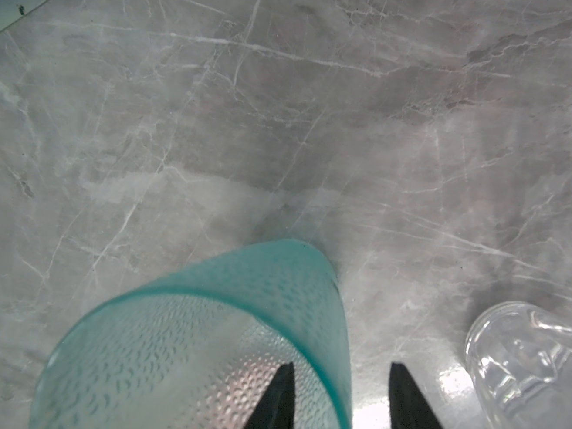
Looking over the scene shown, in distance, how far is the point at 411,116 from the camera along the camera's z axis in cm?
15.9

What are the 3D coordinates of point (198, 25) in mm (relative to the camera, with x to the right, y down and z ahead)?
(-50, -104, 184)

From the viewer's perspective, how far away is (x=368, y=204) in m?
0.170

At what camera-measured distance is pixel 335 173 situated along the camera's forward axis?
0.173 m

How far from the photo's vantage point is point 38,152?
0.216 m

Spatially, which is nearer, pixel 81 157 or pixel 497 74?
pixel 497 74

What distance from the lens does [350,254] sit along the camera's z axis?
6.89 inches

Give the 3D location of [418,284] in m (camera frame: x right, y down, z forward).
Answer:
(0.080, 0.040, 0.167)

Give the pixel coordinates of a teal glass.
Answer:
(191, 358)

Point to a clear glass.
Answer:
(522, 358)

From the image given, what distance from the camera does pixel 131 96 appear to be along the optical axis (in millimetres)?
198

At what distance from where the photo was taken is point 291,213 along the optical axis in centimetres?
18.1

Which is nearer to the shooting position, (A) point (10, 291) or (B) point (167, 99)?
(B) point (167, 99)

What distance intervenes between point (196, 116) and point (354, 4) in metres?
0.111

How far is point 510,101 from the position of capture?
0.145 meters

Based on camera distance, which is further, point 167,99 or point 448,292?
point 167,99

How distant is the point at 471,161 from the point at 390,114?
0.176ft

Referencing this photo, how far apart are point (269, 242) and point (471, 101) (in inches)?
5.56

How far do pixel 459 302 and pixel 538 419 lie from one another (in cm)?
8.6
